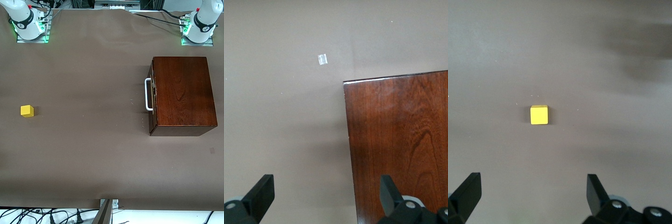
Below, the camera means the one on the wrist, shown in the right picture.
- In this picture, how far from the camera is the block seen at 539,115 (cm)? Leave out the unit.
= 51.5
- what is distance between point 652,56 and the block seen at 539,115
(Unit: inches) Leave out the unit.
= 14.8
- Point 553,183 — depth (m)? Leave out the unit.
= 0.610
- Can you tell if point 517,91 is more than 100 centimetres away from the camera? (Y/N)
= N.
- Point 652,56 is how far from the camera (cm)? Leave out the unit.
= 55.1
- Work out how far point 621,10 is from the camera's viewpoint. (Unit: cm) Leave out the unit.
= 52.5
